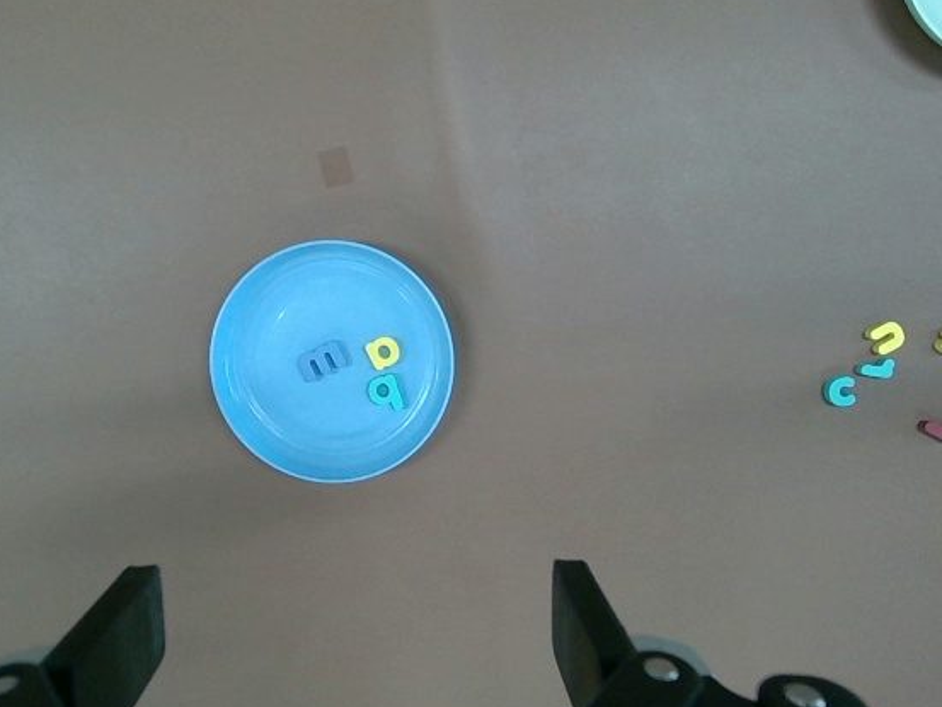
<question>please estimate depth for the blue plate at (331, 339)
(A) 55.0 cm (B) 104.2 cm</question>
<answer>A</answer>
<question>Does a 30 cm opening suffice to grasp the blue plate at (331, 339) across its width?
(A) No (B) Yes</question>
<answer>B</answer>
